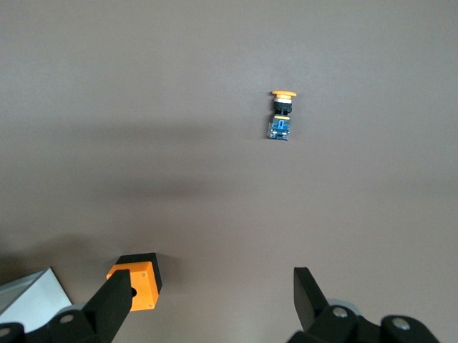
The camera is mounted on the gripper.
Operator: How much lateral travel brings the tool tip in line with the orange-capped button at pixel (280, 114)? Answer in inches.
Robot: 3.7 right
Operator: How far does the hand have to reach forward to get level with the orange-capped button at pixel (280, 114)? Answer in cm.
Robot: 29.1
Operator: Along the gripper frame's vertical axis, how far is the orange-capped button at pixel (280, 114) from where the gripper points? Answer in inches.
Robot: 4.7 up
